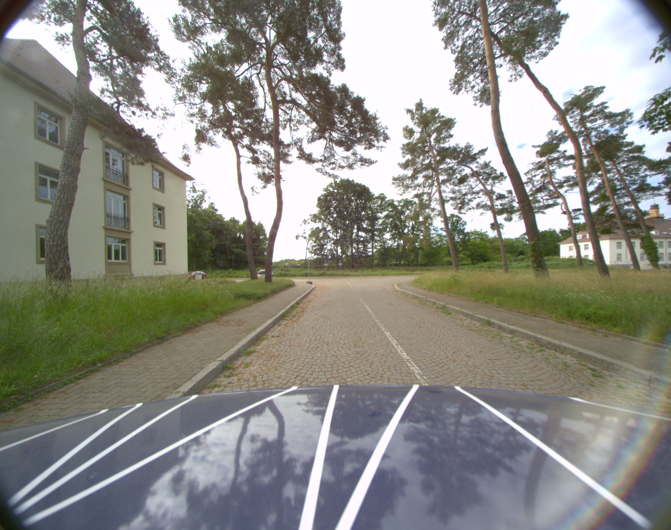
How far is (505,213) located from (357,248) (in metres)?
44.8

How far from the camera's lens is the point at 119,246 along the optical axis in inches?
725

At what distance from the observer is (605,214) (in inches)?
1434

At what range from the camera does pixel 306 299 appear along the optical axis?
13.5 m

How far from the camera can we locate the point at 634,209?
32466 millimetres

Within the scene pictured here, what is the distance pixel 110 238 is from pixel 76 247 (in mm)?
2634

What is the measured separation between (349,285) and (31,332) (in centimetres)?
1862

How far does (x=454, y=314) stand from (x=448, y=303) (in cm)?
215

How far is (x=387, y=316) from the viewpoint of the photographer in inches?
324

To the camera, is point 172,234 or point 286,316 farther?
point 172,234

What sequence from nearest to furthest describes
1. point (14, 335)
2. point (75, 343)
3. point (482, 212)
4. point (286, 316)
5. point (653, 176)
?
point (14, 335), point (75, 343), point (286, 316), point (482, 212), point (653, 176)

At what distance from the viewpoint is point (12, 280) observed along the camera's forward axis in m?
12.2

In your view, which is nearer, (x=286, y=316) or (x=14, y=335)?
(x=14, y=335)

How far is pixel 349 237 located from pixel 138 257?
55.0 meters

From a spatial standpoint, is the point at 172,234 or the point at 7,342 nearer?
the point at 7,342

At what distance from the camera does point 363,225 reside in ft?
227

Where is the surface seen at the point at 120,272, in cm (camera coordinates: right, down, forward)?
(-1676, 38, 1825)

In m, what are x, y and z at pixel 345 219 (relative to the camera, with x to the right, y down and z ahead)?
(2.45, -14.12, 69.46)

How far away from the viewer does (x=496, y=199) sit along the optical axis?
29593 mm

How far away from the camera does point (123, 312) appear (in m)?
5.75

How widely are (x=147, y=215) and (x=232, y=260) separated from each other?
48821 millimetres

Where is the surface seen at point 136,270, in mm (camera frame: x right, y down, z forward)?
(-16778, 211, 19768)

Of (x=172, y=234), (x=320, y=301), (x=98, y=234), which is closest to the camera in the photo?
(x=320, y=301)
